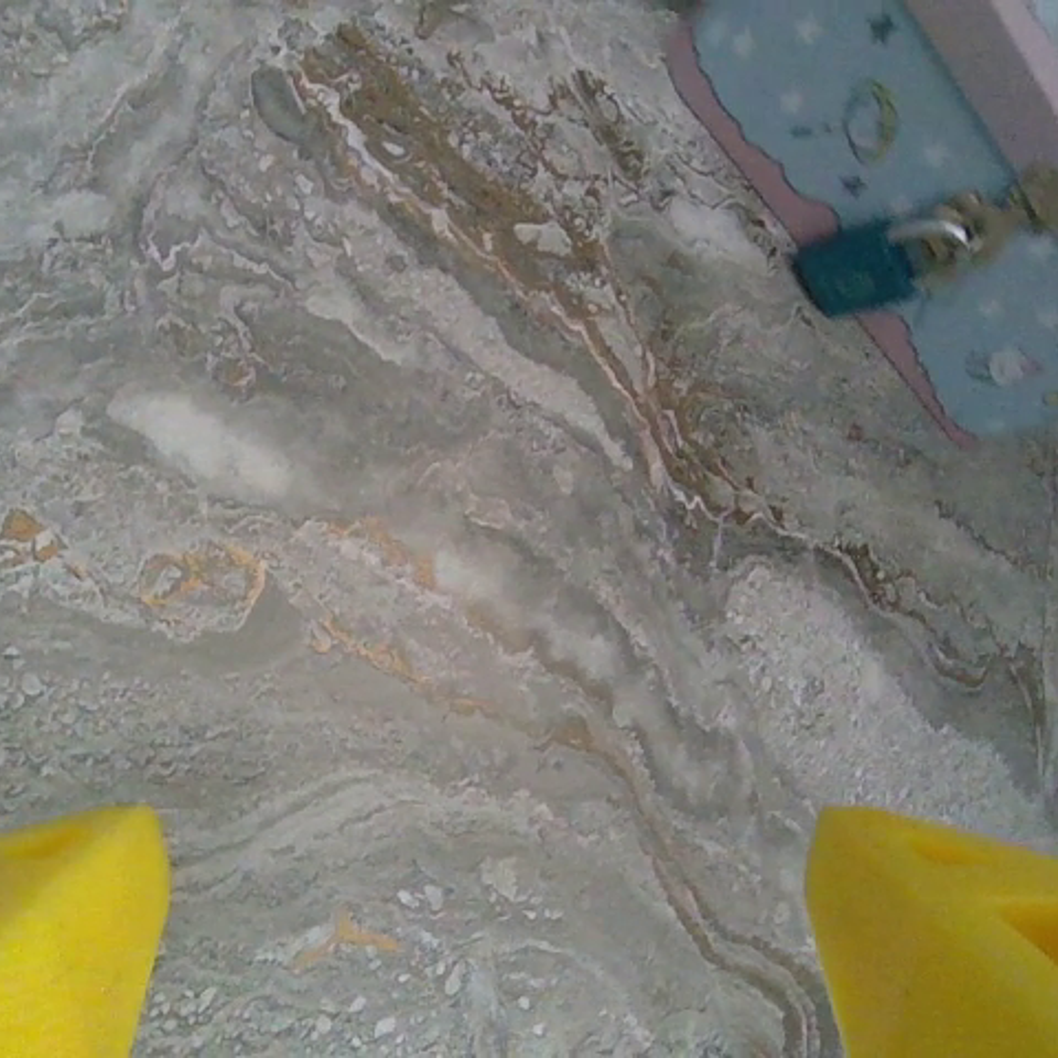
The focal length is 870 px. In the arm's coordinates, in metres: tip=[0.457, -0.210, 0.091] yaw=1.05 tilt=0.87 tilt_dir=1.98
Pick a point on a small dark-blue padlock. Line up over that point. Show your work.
Small dark-blue padlock: at (862, 270)
Going straight down, the gripper lands at: (242, 794)
Error right in the picture ≈ 0.166 m
Error up in the picture ≈ 0.138 m
Picture right, in the arm's axes = (cos(yaw), sin(yaw)) = (cos(1.05), sin(1.05)) = (0.498, 0.867)
Picture up, in the arm's axes = (-sin(yaw), cos(yaw)) = (-0.867, 0.498)
Move = error right × picture right + error up × picture up = 0.166 × (0.498, 0.867) + 0.138 × (-0.867, 0.498) = (-0.037, 0.213) m
Target = tip + move = (0.457, -0.210) + (-0.037, 0.213) = (0.420, 0.003) m
Distance to move = √((-0.037)² + 0.213²) = 0.216 m
Already lined up (within 0.02 m)? 0.216 ≥ 0.02, so no
